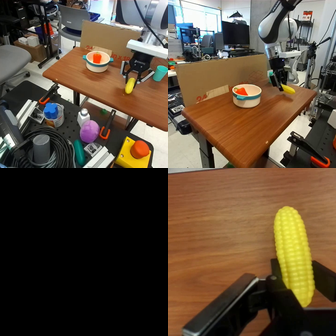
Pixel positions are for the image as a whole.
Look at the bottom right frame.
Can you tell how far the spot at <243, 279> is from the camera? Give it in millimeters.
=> about 126mm
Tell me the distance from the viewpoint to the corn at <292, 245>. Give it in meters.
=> about 0.152m
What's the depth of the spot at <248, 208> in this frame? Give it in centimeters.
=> about 20.2cm
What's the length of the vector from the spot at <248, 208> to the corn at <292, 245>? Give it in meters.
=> about 0.079m
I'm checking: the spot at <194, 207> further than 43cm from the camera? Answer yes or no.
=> no
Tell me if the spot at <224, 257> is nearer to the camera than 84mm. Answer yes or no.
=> no
